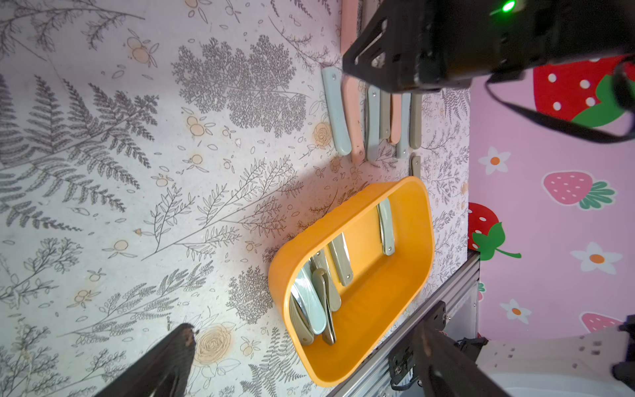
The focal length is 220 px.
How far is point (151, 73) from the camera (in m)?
0.176
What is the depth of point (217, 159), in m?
0.211
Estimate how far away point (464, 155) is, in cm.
49.8
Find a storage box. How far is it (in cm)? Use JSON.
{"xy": [389, 279], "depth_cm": 34.7}
